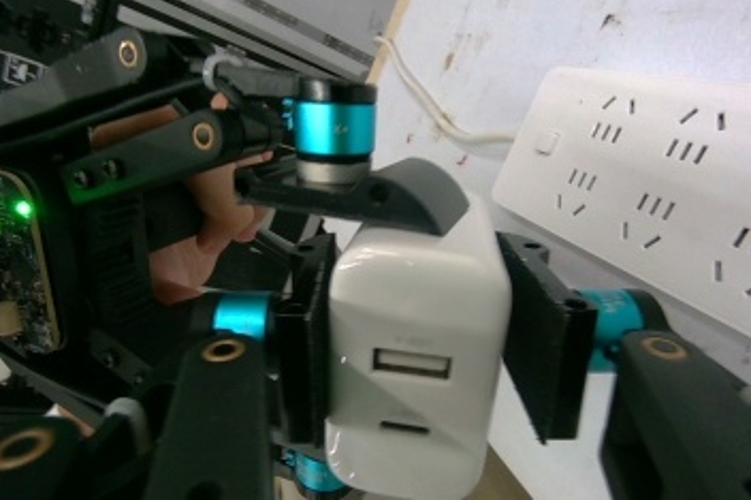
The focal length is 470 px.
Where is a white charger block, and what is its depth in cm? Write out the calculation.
Pixel: (453, 325)
Edge pixels: (330, 345), (501, 348)
Size in pixels = √((501 − 330)² + (348 − 345)²) = 171 px
Physical size ≈ 3.5 cm
Distance = focal length × physical size / size in pixels = 470 × 3.5 / 171 = 9.6 cm
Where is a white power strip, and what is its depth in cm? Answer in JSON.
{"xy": [660, 167], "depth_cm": 20.1}
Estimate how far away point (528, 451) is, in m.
0.256
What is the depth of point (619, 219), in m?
0.212
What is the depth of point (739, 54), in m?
0.211
